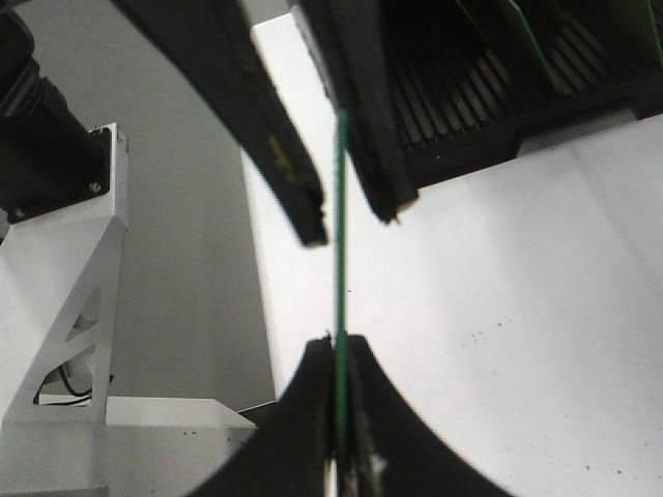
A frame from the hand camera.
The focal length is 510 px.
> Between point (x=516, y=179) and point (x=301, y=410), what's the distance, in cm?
Close to 31.2 cm.
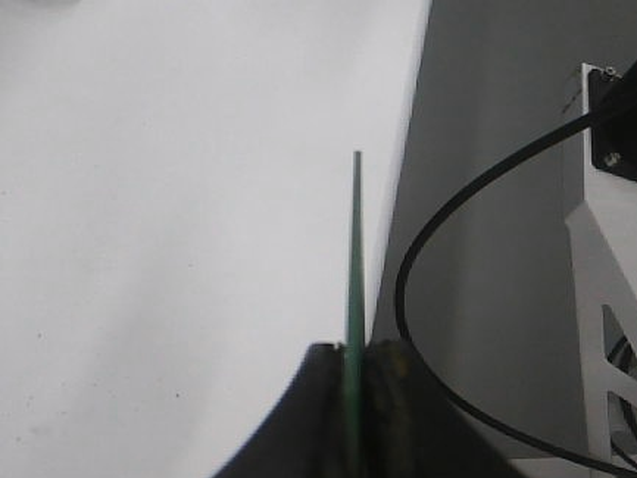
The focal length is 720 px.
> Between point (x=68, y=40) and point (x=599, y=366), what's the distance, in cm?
Close to 34.9 cm.
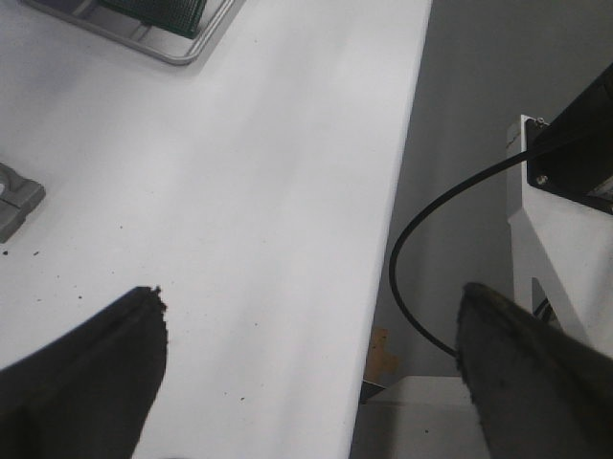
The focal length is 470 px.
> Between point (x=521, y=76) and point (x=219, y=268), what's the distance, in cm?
Close to 176.5 cm.
